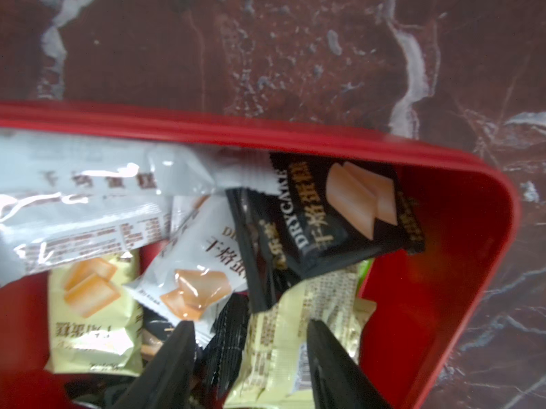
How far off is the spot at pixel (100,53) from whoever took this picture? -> About 3.7 inches.
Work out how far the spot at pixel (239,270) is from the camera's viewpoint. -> Around 4.1 inches.
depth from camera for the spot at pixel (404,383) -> 4.4 inches, roughly.
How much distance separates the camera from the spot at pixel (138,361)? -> 4.9 inches or so.
